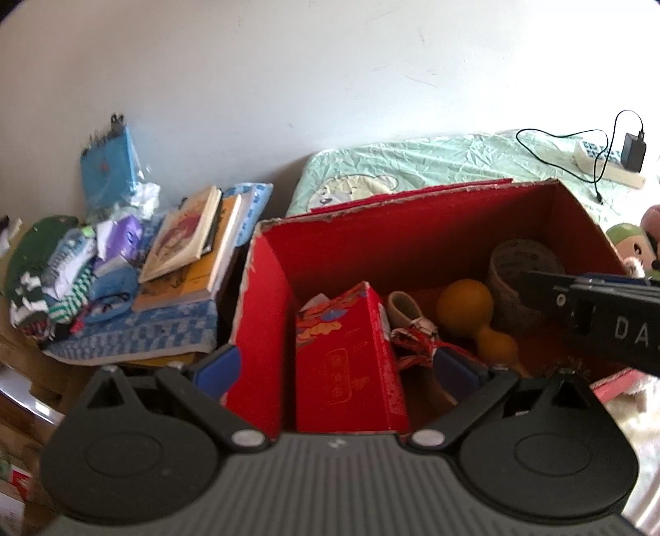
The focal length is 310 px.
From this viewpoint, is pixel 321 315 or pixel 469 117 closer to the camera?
pixel 321 315

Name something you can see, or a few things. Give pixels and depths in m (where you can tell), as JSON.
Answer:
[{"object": "pale little cup", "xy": [406, 309], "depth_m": 0.281}, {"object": "red box", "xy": [272, 289], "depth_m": 0.271}, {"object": "clothes", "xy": [54, 285]}, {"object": "small red carton", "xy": [351, 355], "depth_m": 0.233}, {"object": "books", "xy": [190, 256], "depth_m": 0.433}]

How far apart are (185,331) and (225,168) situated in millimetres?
438

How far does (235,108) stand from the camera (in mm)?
558

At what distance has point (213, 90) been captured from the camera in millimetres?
523

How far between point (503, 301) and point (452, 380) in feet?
0.578

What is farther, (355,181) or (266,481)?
(355,181)

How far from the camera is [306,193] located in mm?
522

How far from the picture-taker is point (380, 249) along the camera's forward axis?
11.36 inches

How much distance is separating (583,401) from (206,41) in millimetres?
711

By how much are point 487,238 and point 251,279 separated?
223 millimetres

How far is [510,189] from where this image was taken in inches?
9.23

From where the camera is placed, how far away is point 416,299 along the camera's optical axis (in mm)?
327

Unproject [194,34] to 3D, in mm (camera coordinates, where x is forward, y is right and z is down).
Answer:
(422, -294, -483)

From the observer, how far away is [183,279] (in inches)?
17.29

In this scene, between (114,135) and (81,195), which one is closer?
(114,135)

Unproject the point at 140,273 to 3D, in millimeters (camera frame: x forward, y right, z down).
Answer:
(489, -375, 0)

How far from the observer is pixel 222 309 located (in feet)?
1.397
